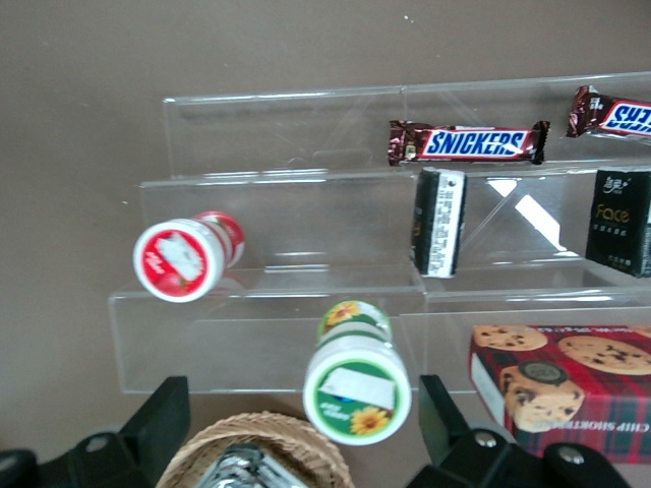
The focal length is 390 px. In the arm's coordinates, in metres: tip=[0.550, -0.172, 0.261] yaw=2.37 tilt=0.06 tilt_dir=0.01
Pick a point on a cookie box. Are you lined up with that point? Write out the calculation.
Cookie box: at (559, 383)
Where the gripper would land: (332, 252)
Error right in the picture ≈ 0.126 m
Error up in the picture ≈ -0.029 m
Picture right, in the arm's axes = (cos(yaw), sin(yaw)) = (cos(2.37), sin(2.37)) = (-0.717, 0.697)
Picture up, in the arm's axes = (-sin(yaw), cos(yaw)) = (-0.697, -0.717)
Move = error right × picture right + error up × picture up = 0.126 × (-0.717, 0.697) + (-0.029) × (-0.697, -0.717) = (-0.070, 0.109) m
Target = tip + move = (0.550, -0.172) + (-0.070, 0.109) = (0.480, -0.063) m
Length of the move = √((-0.070)² + 0.109²) = 0.130 m
Lined up (within 0.02 m)? 0.130 ≥ 0.02, so no
